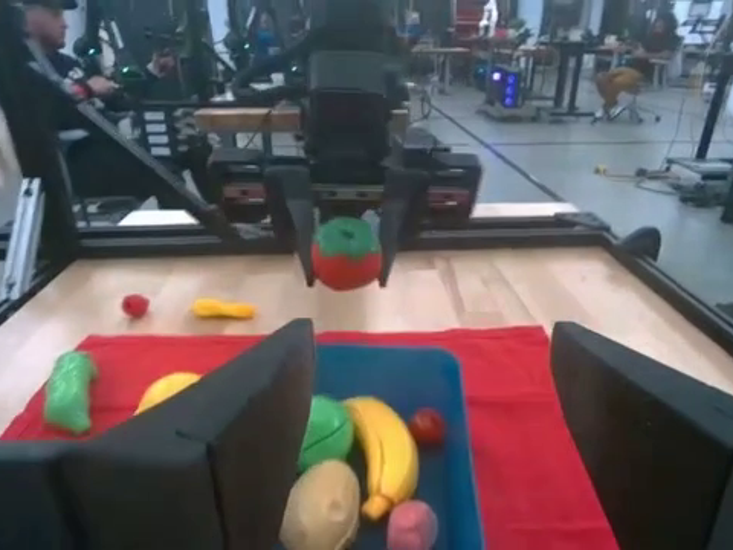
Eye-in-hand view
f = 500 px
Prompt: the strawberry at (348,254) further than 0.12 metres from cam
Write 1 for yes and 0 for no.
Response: 1

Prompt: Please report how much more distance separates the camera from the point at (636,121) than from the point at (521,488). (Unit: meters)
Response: 4.547 metres.

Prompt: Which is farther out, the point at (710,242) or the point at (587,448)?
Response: The point at (710,242).

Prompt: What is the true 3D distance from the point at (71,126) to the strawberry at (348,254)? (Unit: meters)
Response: 0.481 metres.

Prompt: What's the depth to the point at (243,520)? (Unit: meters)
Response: 0.077 metres.

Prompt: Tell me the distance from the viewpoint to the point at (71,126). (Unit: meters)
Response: 0.588 metres.

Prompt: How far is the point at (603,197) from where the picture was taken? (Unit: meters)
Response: 3.574 metres.

